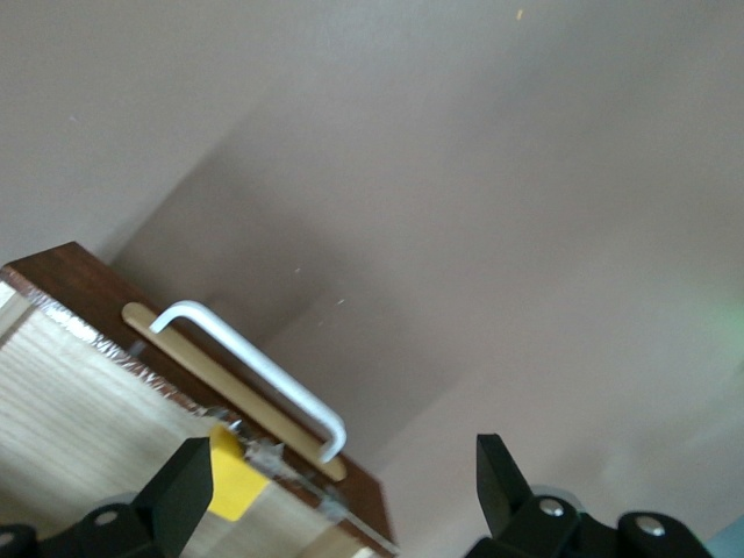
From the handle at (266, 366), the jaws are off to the right as seen in the photo.
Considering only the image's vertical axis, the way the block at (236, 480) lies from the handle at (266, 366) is down.
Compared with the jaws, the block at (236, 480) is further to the left in the image.
